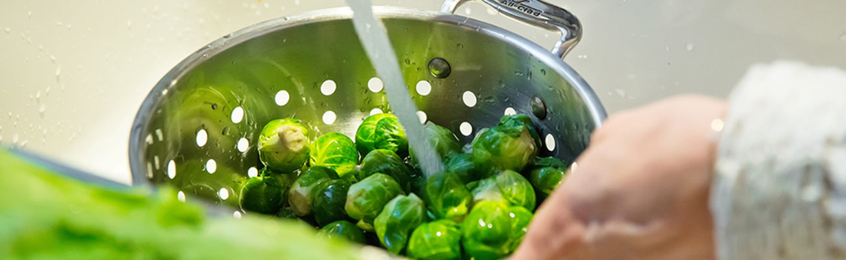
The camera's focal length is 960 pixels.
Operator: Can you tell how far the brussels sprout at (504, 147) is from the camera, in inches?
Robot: 20.2 inches
